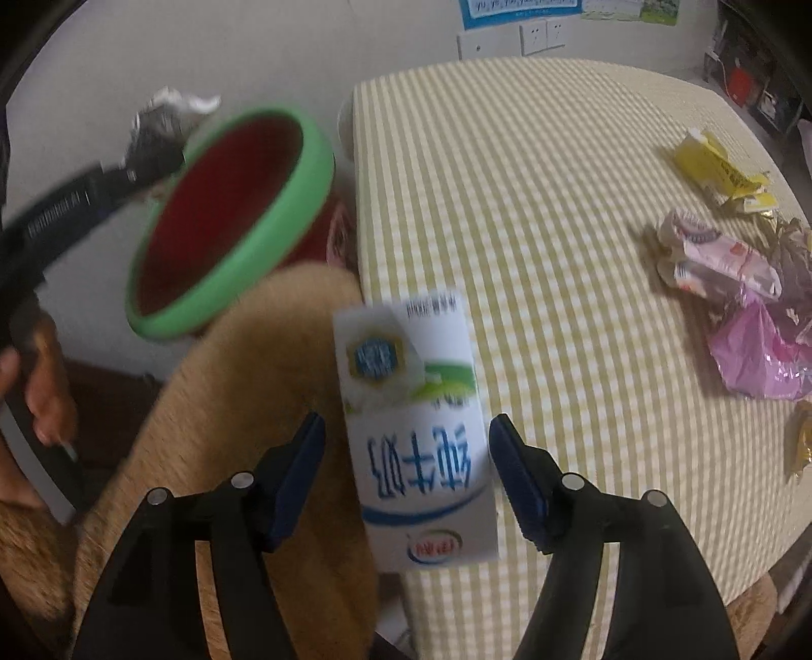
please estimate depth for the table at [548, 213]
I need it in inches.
About 5.0 inches.

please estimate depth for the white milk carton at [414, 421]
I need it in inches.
About 3.9 inches.

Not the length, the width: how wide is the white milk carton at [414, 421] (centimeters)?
Close to 4.6 centimeters.

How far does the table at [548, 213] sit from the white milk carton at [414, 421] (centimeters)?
11.0 centimeters

